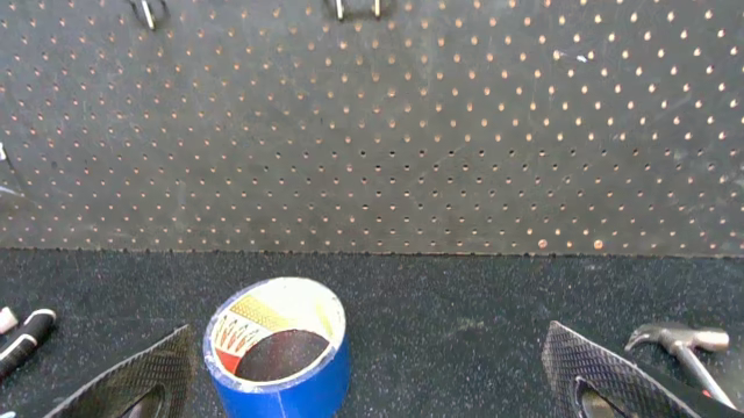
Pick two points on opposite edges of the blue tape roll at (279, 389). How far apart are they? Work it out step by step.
Actual size: about 8.7 cm
Opposite edges: (202, 347), (347, 347)
Apparent size = 347 - 202 = 145 px
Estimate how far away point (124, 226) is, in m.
0.391
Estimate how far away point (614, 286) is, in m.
0.326
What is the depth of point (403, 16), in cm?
28.8
